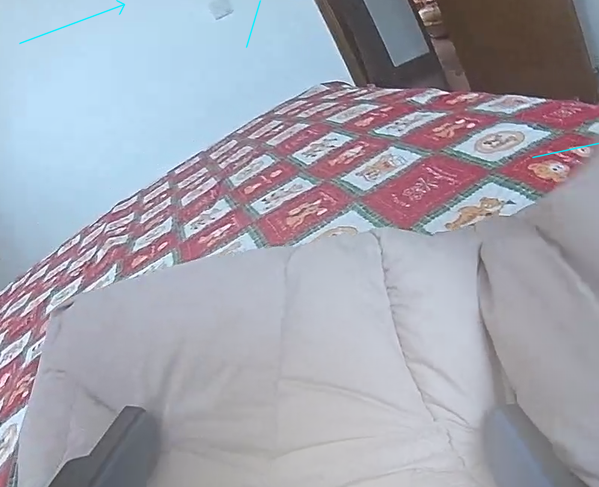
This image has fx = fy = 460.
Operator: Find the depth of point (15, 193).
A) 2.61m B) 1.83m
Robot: B) 1.83m
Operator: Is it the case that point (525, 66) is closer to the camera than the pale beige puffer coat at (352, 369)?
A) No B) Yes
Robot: A) No
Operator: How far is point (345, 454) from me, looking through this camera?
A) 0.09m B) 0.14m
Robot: A) 0.09m
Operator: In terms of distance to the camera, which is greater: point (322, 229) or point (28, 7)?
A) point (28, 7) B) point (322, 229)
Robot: A) point (28, 7)
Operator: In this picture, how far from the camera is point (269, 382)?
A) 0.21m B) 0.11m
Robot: B) 0.11m
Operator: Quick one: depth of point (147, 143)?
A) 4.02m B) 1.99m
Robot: B) 1.99m
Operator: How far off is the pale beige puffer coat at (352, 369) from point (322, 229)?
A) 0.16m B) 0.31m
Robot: B) 0.31m
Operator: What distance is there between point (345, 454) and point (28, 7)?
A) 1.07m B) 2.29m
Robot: B) 2.29m
